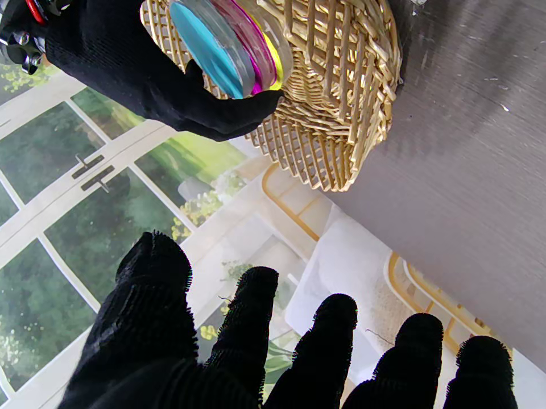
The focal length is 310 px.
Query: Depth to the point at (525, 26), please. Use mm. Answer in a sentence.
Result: It's 135 mm away.
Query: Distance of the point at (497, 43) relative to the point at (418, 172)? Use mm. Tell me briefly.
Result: approx 148 mm
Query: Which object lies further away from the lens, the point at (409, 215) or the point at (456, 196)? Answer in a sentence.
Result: The point at (409, 215), it's more distant.
